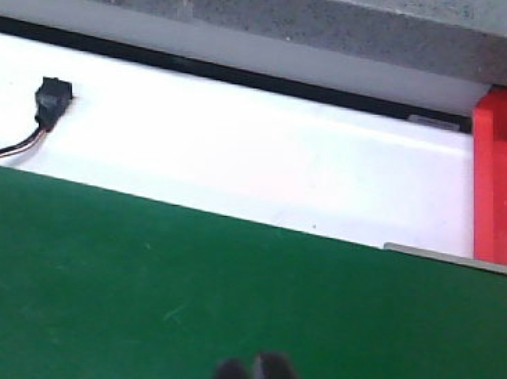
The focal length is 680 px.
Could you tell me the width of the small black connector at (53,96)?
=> 2.3 cm
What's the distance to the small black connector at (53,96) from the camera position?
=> 47.9 cm
